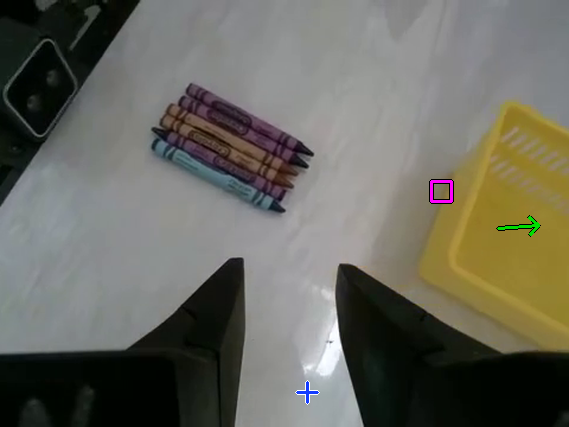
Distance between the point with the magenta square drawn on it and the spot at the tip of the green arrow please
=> Around 7.1 centimeters.
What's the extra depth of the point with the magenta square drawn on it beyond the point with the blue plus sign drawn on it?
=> Around 5.7 centimeters.
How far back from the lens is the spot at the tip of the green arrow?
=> Around 27.3 centimeters.
